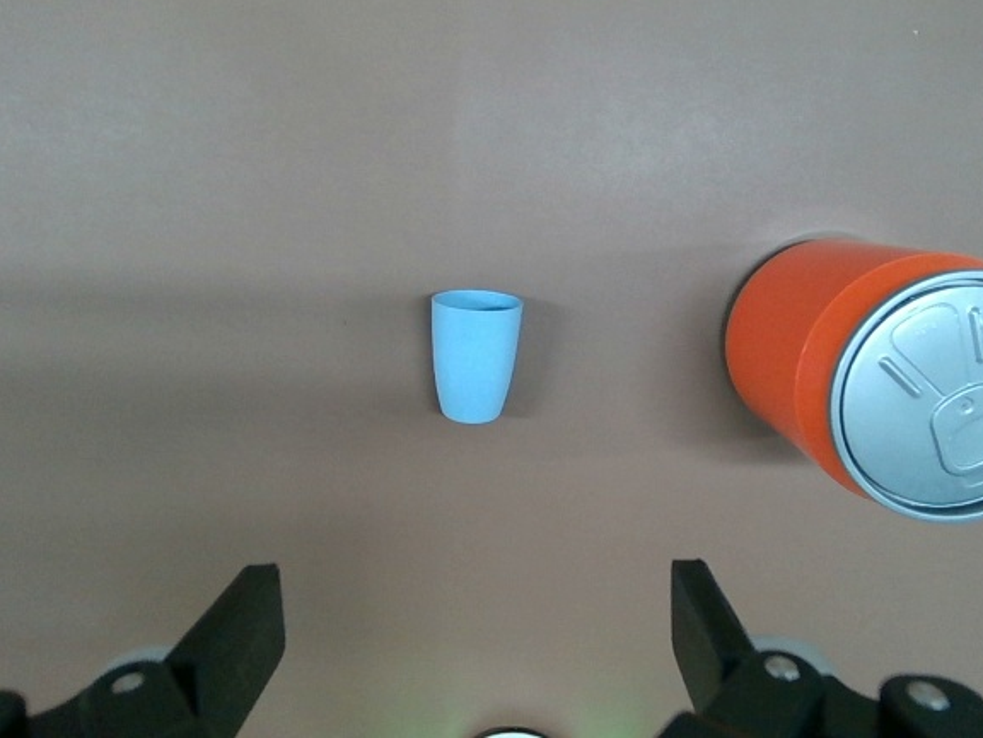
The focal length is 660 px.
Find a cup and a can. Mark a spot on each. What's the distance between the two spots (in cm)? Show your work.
Cup: at (476, 323), depth ≈ 55.5 cm
Can: at (905, 366), depth ≈ 41.2 cm
Gap across the image ≈ 28.0 cm
Depth gap = 55.5 - 41.2 = 14.3 cm
Distance = √(gap across the image² + depth gap²) = √(28.0² + 14.3²) = 31.4 cm
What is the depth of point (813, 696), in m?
0.100
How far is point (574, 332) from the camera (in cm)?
62.0
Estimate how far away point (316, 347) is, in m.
0.626
